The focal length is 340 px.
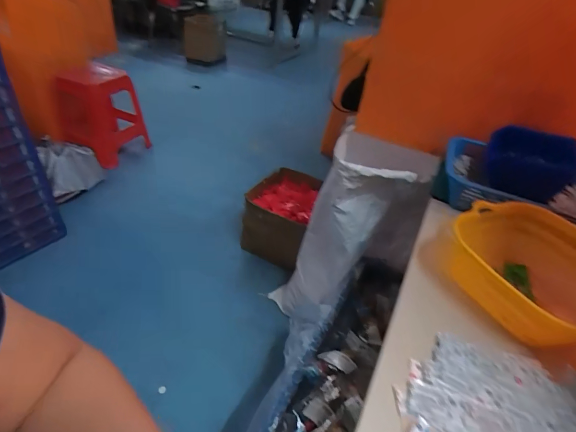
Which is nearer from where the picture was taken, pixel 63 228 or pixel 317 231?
pixel 317 231

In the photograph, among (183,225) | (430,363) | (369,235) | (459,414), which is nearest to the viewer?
(459,414)

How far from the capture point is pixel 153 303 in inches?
70.52

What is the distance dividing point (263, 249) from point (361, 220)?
680mm

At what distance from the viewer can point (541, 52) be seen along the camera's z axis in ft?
3.52

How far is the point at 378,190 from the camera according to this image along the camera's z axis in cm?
81.7

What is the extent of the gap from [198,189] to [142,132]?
21.00 inches

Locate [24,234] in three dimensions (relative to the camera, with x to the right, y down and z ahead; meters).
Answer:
(-1.035, 0.074, 1.314)

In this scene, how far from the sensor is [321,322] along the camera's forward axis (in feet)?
2.60

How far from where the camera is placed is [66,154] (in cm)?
154.2

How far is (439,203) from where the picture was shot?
2.022 feet

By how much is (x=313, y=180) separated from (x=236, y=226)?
0.47m

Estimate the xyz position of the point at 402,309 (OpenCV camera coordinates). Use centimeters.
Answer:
(14.5, 12.0, 43.9)

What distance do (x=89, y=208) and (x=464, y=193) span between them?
5.397ft

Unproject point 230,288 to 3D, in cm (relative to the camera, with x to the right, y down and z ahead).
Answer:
(-29.0, 36.8, 171.3)

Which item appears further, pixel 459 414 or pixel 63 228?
pixel 63 228

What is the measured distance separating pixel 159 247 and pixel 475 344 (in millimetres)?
1648

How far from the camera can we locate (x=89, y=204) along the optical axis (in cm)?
163.8

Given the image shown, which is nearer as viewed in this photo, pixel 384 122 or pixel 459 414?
pixel 459 414

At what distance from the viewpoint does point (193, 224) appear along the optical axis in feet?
5.81

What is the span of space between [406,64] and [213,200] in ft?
3.66

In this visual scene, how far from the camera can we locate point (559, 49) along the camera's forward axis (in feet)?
3.39

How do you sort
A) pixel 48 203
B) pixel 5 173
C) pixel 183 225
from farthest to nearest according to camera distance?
pixel 183 225 > pixel 48 203 > pixel 5 173
